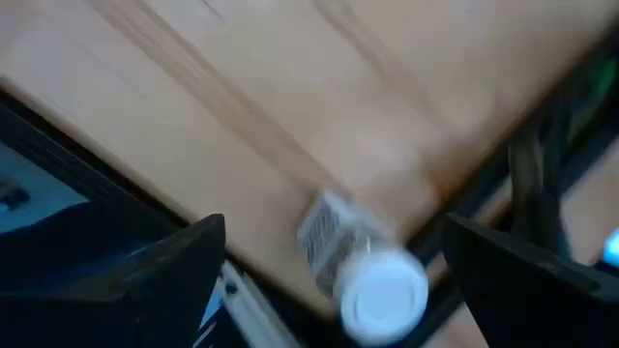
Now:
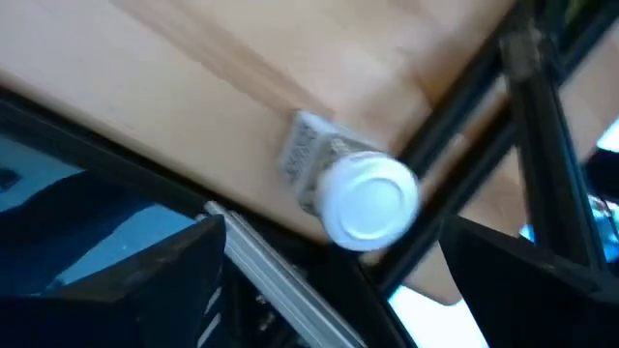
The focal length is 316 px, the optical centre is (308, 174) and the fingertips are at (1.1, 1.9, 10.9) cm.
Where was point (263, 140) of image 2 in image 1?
[284, 212]
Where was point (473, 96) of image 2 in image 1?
[481, 196]
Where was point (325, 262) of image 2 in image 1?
[325, 341]
